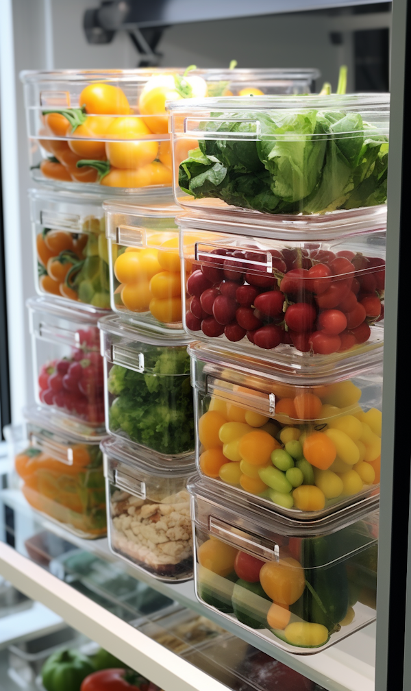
The 3D distance between the transparent storage box at column 125, row 119 and the bottom shelf container at column 285, row 569 comes to 416 millimetres.
The transparent storage box at column 125, row 119 lies at roughly 1028 millimetres from the camera.
Between the bottom shelf container at column 285, row 569 and the container lid at column 167, row 71, the lens is nearest to the bottom shelf container.
Between the spot at pixel column 352, row 43 and the spot at pixel column 312, row 192, the lens is nearest to the spot at pixel column 312, row 192.
The green leafy vegetable at column 289, row 162 sits 840 millimetres from the camera.
Looking through the camera, the spot at pixel column 238, row 120 is about 865 millimetres away.
